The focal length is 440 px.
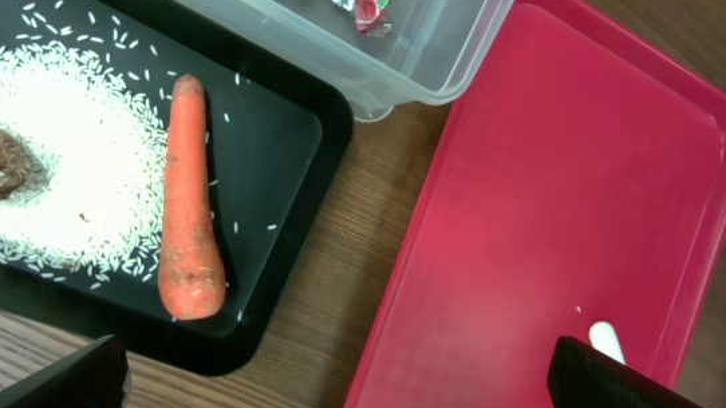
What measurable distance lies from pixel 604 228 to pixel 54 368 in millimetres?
407

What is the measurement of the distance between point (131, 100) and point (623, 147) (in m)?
0.389

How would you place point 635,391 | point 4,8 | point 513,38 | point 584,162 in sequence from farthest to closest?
point 584,162
point 513,38
point 4,8
point 635,391

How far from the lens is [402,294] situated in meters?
0.325

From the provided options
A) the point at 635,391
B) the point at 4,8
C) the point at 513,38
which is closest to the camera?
the point at 635,391

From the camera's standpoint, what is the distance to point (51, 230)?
0.808 ft

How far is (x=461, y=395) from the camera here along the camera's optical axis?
13.62 inches

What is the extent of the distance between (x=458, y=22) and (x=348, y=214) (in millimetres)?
145

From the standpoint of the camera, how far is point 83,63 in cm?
25.0

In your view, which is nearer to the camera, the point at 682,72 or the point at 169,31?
the point at 169,31

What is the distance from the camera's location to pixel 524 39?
34.8 centimetres

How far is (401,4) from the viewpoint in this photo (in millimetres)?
310

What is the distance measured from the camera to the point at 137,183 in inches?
10.27

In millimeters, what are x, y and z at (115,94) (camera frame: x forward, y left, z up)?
(256, 150, 67)

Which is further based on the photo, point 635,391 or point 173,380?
point 173,380

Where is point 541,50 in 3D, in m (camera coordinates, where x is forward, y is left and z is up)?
(0.354, -0.143, 0.123)

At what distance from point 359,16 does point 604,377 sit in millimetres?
250

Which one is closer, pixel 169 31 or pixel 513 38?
pixel 169 31

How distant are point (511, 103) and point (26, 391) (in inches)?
13.64

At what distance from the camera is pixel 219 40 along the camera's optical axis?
10.11 inches

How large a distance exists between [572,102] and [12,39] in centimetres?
39.6

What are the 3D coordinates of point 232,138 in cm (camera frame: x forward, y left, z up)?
(28.0, 8.5, 4.3)

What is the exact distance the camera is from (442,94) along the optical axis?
8.40 inches
